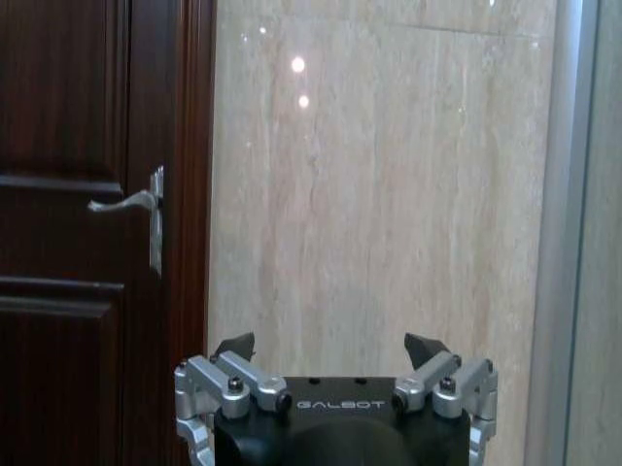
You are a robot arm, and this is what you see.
more distant of the point at (328,91) / the point at (123,239): the point at (123,239)
nearest to cam (the point at (249,376)|the point at (443,198)): the point at (249,376)
the point at (2,163) camera range: 559 mm
the point at (148,105) distance from lens: 557 mm
lens-to-point at (399,286) distance: 480 mm
the point at (399,286)–the point at (249,376) distance: 379 mm
